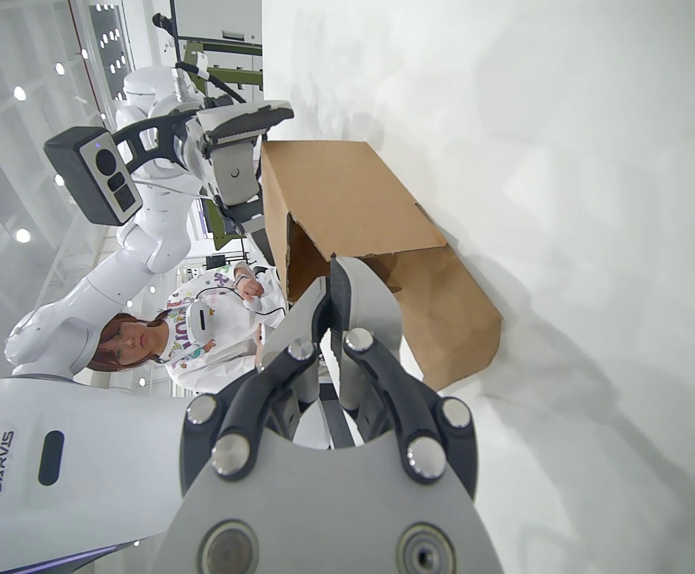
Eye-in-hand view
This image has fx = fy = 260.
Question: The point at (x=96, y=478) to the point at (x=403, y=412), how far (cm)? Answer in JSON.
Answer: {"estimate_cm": 49.6}

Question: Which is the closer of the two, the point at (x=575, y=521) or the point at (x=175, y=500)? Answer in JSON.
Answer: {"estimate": "point at (x=575, y=521)"}

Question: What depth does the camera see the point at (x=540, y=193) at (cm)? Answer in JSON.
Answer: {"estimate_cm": 9.0}

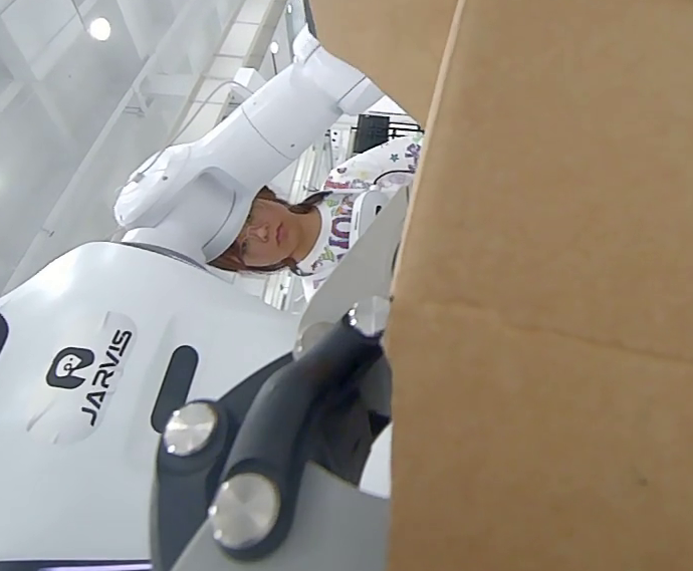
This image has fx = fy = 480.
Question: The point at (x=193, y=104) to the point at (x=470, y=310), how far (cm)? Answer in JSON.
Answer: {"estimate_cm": 663.8}

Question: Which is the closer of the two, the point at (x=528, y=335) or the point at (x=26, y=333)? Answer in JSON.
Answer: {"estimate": "point at (x=528, y=335)"}

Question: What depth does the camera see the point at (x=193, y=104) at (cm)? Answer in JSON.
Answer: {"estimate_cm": 601.0}

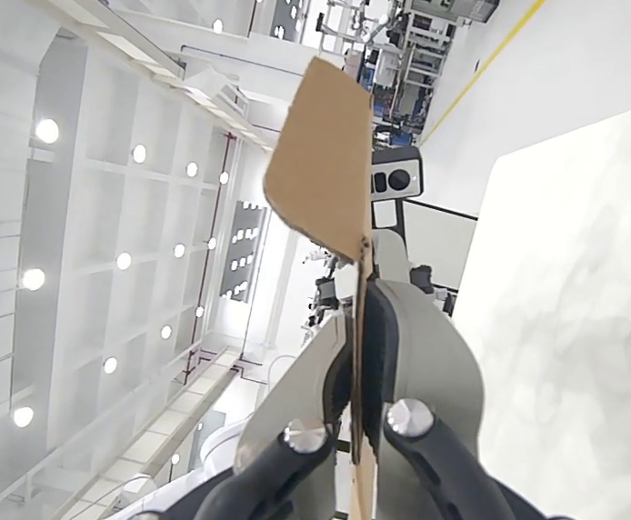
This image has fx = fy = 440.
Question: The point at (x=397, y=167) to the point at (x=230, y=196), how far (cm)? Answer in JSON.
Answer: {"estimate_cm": 689.5}

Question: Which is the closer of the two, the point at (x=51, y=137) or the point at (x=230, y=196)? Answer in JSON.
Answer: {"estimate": "point at (x=51, y=137)"}

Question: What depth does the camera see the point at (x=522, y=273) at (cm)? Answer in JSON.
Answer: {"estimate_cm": 47.6}

